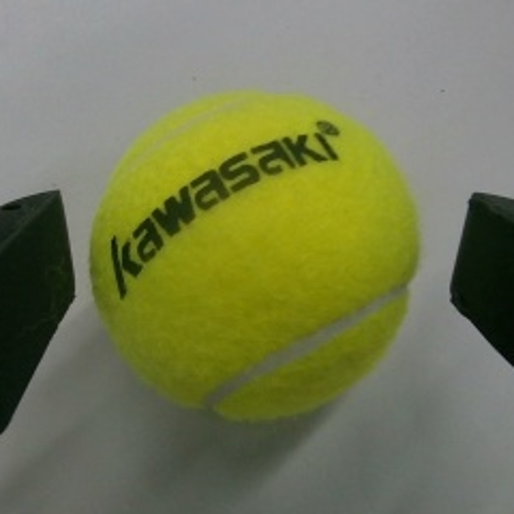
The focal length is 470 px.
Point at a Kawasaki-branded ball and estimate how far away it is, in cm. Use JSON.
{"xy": [258, 251], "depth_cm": 6.9}
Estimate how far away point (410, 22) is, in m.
0.167
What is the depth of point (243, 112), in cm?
7.8
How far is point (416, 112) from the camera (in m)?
0.155
